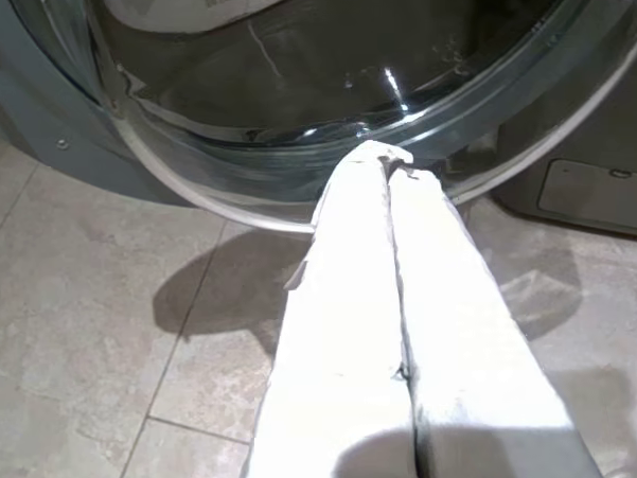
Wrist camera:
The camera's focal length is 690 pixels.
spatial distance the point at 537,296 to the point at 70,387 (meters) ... 0.597
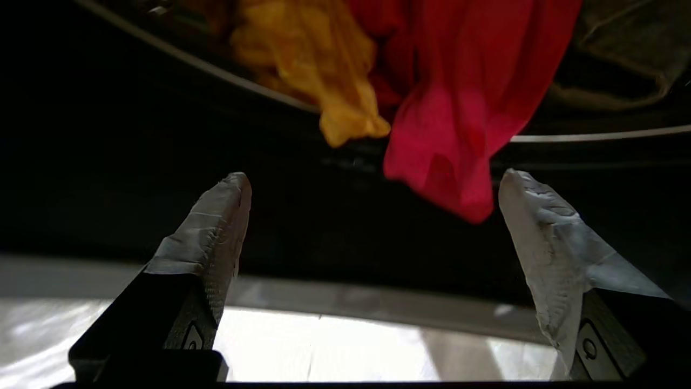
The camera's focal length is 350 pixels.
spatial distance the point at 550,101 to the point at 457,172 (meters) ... 0.072
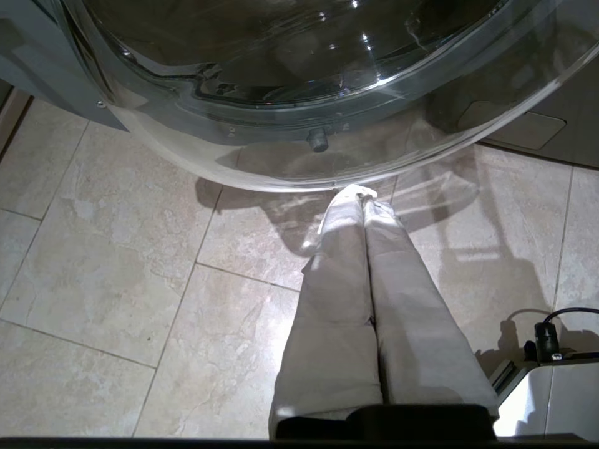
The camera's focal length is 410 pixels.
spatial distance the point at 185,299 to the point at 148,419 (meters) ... 0.211
